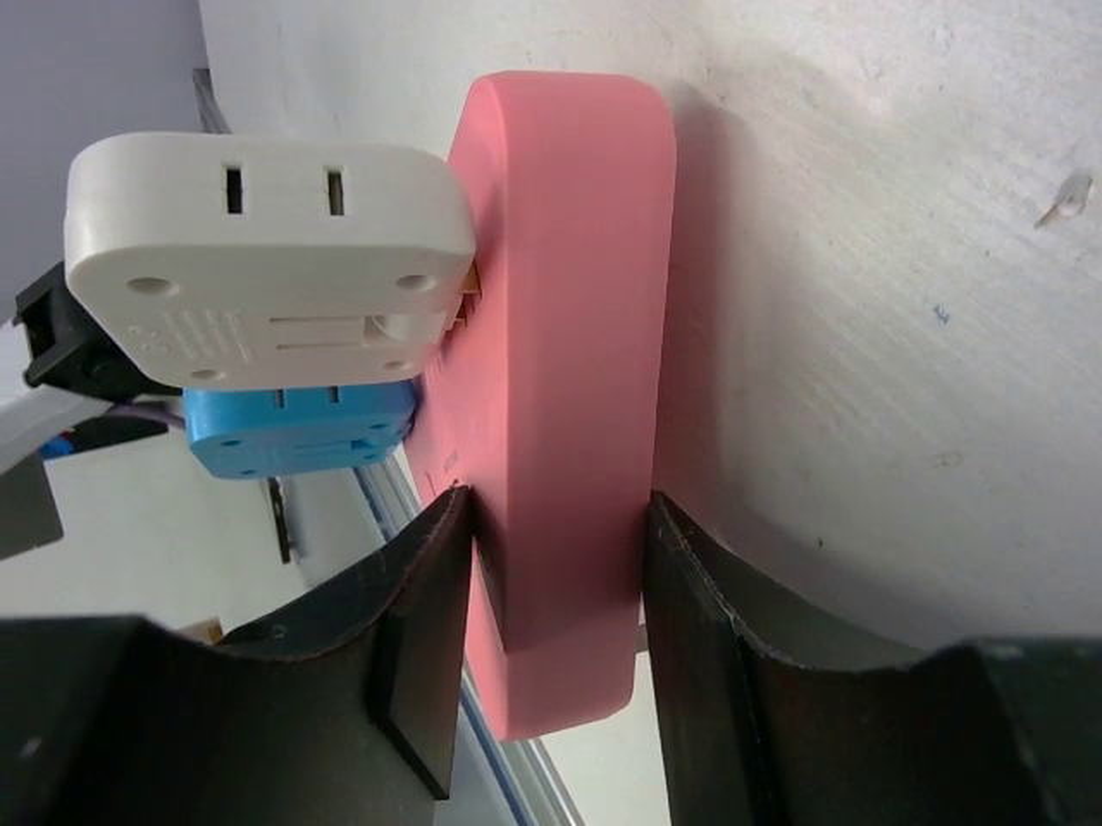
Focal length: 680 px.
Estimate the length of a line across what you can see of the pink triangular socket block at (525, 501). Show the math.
Actual size ≈ 12.8 cm
Endpoints: (507, 737), (559, 75)
Size in pixels = √((559 - 507)² + (737 - 75)²) = 664 px
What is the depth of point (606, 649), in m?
0.141
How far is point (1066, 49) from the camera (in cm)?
7.4
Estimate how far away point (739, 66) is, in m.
0.111
